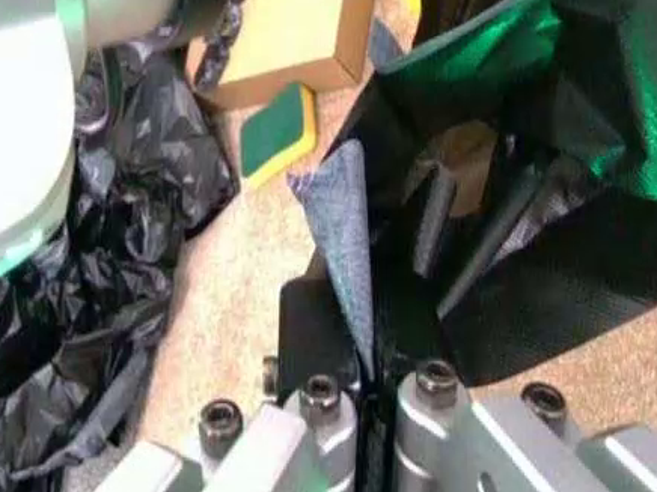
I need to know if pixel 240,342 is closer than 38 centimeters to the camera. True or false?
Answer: False
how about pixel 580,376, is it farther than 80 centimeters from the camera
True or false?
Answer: False
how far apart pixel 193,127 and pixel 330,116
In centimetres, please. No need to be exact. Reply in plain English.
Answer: The estimated distance from pixel 330,116 to pixel 193,127 is 22 centimeters.
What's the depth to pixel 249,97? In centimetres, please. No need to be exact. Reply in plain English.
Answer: The z-distance from the camera to pixel 249,97 is 68 centimeters.
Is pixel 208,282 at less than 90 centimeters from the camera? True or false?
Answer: True
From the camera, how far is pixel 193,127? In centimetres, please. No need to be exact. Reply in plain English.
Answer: Pixel 193,127 is at a depth of 70 centimeters.
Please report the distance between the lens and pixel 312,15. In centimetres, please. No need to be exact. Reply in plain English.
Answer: The image puts pixel 312,15 at a depth of 61 centimeters.
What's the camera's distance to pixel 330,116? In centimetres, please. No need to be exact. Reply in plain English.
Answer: The range from the camera to pixel 330,116 is 62 centimeters.
